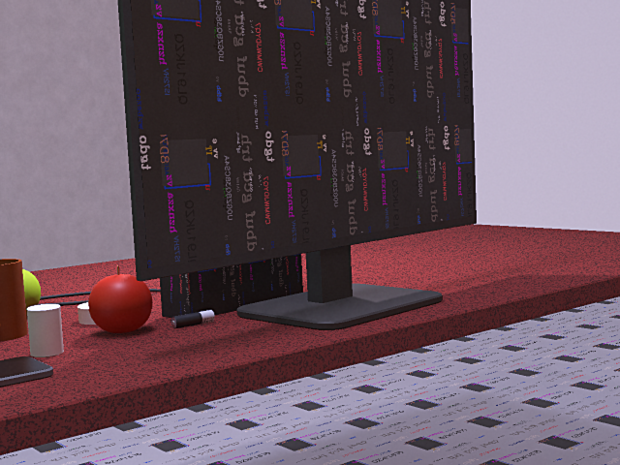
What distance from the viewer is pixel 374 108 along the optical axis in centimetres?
111.2

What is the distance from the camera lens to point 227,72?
938mm

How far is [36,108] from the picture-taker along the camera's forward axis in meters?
4.408

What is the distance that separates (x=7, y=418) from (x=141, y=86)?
34.0 cm

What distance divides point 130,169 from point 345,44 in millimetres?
343

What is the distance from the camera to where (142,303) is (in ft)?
3.224

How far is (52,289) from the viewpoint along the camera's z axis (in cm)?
135.3

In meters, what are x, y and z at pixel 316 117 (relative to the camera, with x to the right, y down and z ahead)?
(0.007, -0.135, 1.038)

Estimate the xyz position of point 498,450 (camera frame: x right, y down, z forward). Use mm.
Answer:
(487, 565, 2286)

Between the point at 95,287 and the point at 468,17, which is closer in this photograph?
the point at 95,287

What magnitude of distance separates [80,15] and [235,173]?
3940 millimetres

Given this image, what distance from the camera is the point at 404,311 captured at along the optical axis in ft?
3.416

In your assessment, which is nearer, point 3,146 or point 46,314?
point 46,314

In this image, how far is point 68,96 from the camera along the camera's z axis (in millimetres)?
4541

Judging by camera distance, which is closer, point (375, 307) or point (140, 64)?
point (140, 64)

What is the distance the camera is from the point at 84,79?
461.1cm

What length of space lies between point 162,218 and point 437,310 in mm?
356
